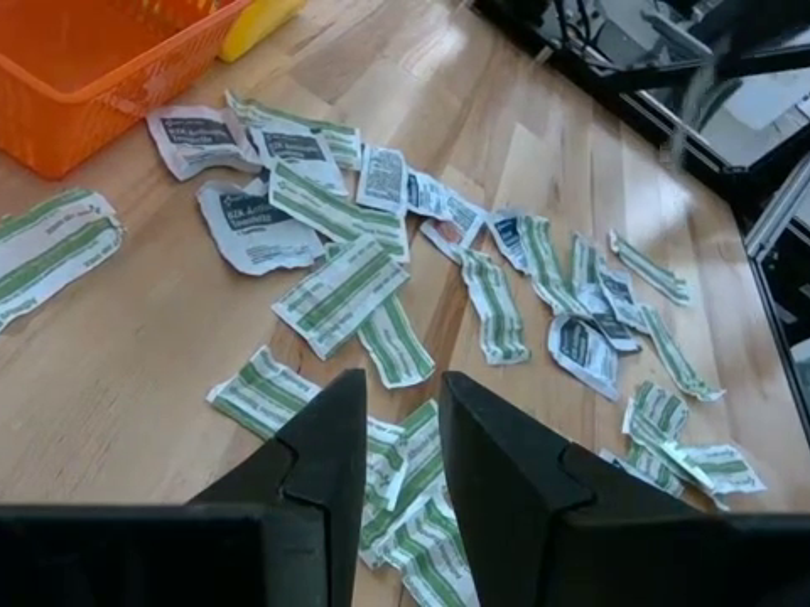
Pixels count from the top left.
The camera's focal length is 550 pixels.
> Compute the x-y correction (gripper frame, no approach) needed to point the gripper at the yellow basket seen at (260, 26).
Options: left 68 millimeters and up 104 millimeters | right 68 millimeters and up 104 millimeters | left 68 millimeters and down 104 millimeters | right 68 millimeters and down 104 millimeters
left 68 millimeters and up 104 millimeters
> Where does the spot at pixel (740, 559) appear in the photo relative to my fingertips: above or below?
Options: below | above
below
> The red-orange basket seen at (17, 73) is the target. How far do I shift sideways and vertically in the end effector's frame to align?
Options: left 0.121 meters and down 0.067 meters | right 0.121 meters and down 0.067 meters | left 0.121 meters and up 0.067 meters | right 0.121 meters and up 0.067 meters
left 0.121 meters and up 0.067 meters
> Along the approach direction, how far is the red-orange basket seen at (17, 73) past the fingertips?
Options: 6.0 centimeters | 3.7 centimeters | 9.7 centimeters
9.7 centimeters
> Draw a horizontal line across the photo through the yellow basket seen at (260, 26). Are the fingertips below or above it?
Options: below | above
below
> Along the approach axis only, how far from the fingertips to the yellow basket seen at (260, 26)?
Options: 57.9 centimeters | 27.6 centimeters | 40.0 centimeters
27.6 centimeters
